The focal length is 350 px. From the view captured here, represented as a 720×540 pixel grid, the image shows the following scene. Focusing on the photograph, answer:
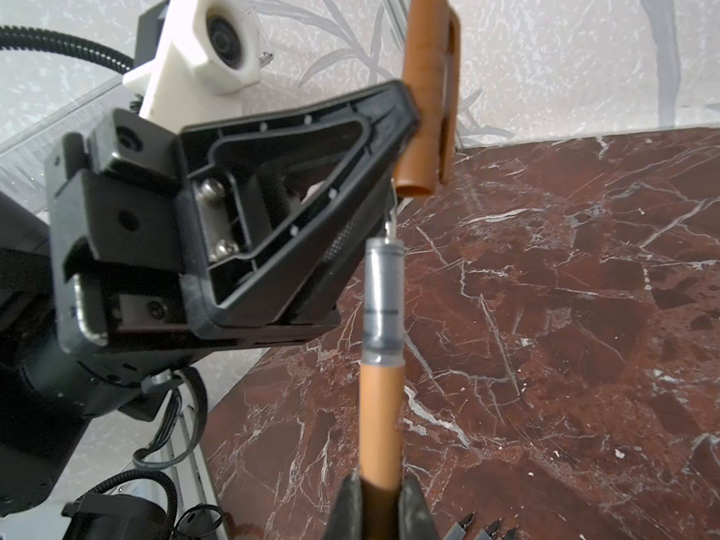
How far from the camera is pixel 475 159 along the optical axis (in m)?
0.697

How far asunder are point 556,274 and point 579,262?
28mm

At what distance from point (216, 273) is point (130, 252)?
23 mm

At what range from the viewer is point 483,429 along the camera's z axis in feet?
1.036

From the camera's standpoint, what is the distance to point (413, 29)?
0.354ft

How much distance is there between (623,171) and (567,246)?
0.138 meters

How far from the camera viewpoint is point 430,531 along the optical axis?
6.8cm

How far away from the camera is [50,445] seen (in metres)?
0.166

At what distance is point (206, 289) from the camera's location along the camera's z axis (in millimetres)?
108

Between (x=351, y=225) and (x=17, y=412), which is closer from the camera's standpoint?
(x=351, y=225)

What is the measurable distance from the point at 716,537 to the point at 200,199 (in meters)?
0.324

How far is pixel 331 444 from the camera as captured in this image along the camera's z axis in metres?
0.396

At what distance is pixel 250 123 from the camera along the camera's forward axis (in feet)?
0.390

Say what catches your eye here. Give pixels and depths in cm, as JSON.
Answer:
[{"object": "brown pen cap", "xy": [423, 96], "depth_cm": 10.4}]

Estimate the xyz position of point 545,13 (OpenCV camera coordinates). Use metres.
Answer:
(0.274, -0.350, 0.527)

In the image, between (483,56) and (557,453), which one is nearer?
(557,453)

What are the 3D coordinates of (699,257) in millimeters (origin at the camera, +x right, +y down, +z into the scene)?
(320, -11, 320)

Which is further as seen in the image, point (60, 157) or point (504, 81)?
point (504, 81)
